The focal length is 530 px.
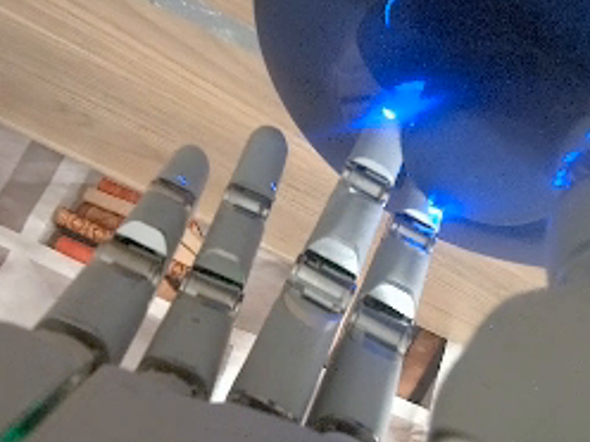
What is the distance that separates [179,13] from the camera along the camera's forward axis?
31.8cm

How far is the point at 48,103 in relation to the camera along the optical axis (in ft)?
1.483

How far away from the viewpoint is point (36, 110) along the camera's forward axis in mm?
469

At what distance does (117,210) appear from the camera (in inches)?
21.05

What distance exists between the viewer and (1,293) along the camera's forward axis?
0.485m

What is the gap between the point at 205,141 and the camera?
0.417 metres

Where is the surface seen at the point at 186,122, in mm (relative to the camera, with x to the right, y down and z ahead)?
(-80, -66, 404)

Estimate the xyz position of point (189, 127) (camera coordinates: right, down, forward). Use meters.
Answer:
(-0.079, -0.063, 0.408)

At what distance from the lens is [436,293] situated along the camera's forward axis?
48.4cm

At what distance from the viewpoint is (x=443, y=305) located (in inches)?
19.65

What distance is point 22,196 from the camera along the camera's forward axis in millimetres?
526
